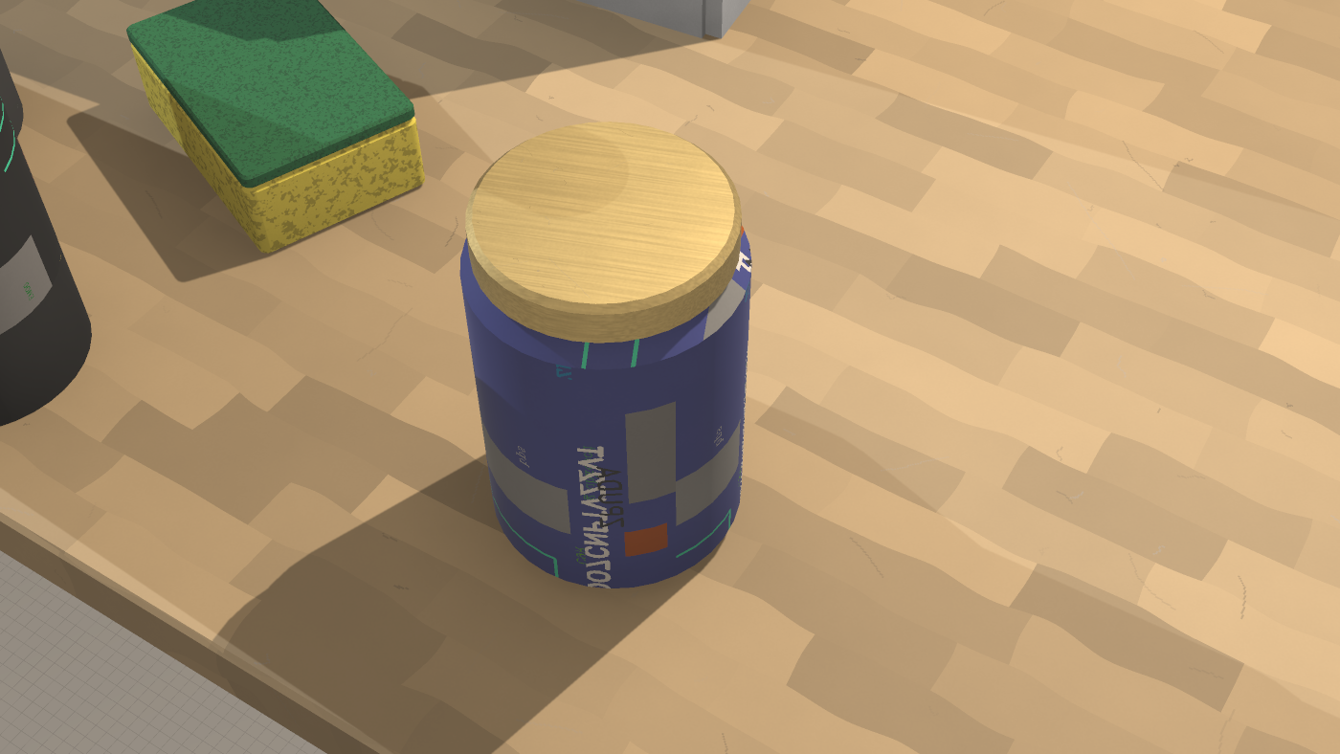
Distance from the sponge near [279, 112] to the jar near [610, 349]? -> 0.240 meters
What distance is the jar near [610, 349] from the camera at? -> 0.441 meters
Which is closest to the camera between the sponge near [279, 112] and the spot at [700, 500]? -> The spot at [700, 500]
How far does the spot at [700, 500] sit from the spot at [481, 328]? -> 0.093 meters
